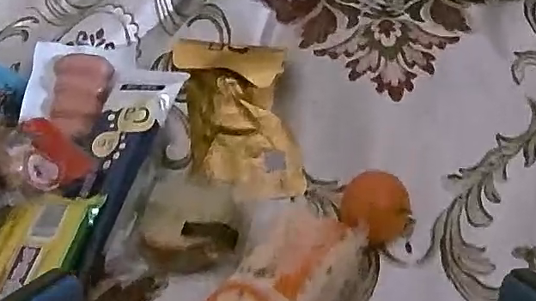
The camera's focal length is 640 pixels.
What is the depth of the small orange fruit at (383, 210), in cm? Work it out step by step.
Real size ≈ 3.8 cm
Opposite edges: (349, 183), (407, 230)
Size in the image = √((407 - 349)² + (230 - 183)²) = 75 px
Distance from the camera = focal length × real size / size in the image = 640 × 3.8 / 75 = 32.4 cm
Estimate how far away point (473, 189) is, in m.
0.335
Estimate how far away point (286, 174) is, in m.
0.347
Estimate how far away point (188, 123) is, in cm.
36.3
